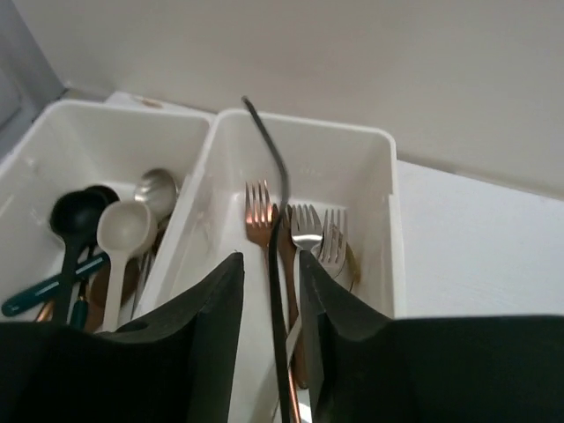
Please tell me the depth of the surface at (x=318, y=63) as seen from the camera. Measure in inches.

~12.8 in

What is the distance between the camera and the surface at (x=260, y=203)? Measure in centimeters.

~32.7 cm

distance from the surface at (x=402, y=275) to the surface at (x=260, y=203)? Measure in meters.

~0.156 m

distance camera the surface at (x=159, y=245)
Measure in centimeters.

~28.8 cm

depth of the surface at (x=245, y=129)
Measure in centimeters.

~28.8 cm

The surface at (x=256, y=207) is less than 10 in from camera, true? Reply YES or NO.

NO

